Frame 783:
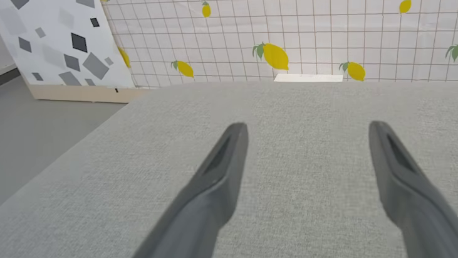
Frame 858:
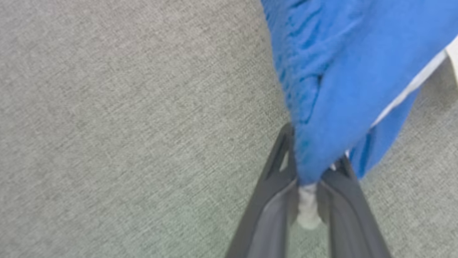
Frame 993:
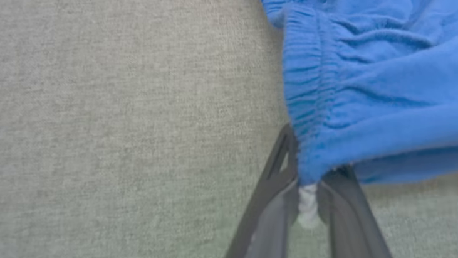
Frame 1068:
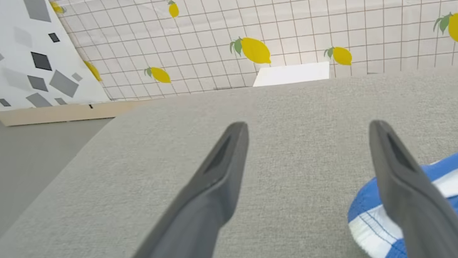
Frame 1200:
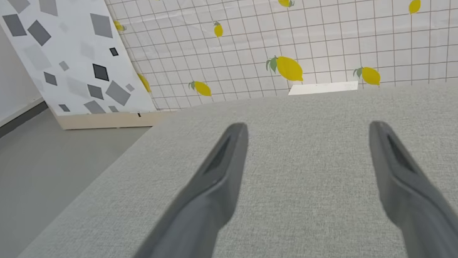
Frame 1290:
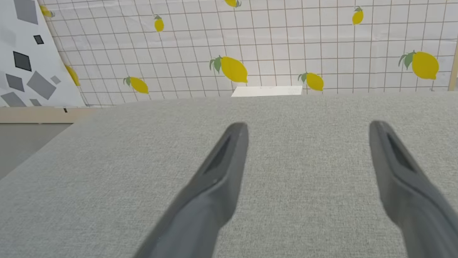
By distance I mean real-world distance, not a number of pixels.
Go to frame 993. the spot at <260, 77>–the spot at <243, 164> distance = 0.048 meters
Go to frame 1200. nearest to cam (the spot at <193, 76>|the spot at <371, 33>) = The spot at <371, 33>
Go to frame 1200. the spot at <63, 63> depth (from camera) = 1.350 meters
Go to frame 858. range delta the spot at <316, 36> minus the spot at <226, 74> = -0.035 meters
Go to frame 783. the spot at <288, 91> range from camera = 0.434 meters
